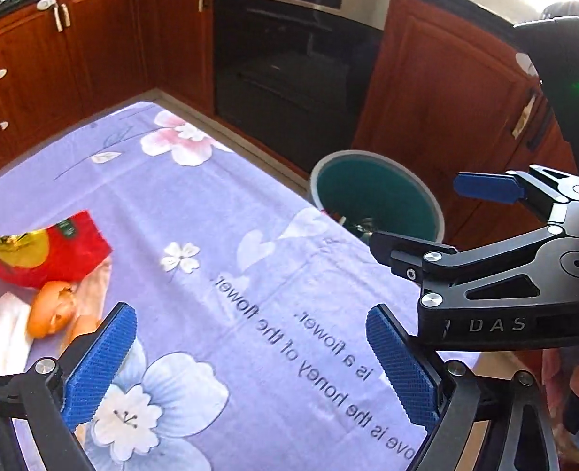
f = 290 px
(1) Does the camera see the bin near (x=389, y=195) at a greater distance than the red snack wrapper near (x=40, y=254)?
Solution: yep
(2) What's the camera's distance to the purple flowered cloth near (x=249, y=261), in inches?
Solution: 11 in
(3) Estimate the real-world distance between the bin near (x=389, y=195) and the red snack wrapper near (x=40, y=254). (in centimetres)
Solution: 55 cm
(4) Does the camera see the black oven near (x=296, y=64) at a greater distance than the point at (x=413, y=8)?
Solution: yep
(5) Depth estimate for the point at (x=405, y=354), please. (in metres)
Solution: 0.08 m
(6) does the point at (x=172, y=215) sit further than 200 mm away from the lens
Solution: yep
